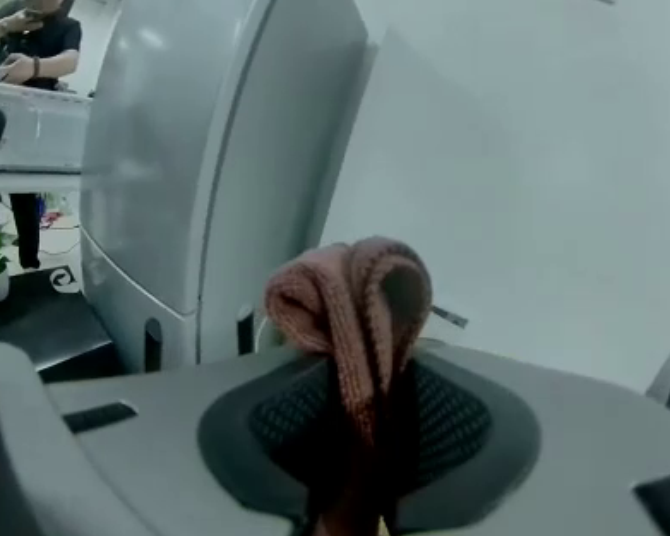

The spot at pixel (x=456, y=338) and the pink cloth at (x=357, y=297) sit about 53.0 centimeters from each other.
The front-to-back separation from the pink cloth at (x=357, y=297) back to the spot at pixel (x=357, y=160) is 47.2 centimeters.
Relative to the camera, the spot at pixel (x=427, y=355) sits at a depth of 9.3 centimeters.
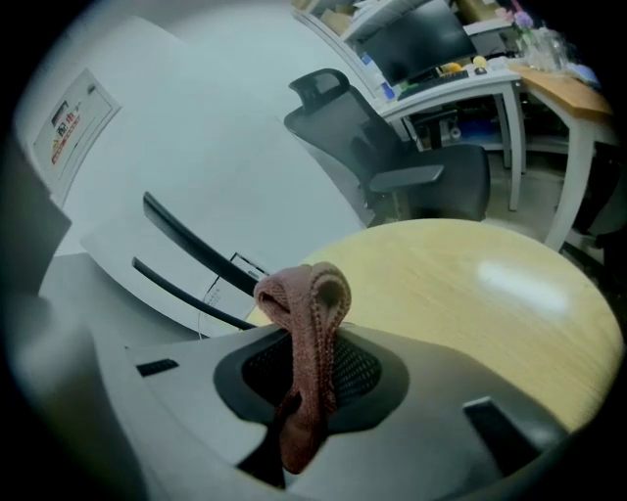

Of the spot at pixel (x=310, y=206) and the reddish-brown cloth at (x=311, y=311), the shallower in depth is the reddish-brown cloth at (x=311, y=311).
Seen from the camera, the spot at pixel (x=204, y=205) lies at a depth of 42.7 centimeters.
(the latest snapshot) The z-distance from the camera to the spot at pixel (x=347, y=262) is 22.2 centimeters.
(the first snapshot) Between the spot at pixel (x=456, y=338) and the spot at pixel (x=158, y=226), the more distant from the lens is the spot at pixel (x=456, y=338).
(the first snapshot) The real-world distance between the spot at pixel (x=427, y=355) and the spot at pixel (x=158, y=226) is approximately 51.6 centimeters.
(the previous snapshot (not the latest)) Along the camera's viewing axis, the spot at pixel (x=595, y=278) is 36.2 centimeters out.
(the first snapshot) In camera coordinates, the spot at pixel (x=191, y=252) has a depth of 44.4 centimeters.
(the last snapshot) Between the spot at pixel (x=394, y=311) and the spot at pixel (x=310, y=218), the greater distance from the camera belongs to the spot at pixel (x=310, y=218).
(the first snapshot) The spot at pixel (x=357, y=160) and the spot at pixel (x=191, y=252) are 40.0 centimeters apart.
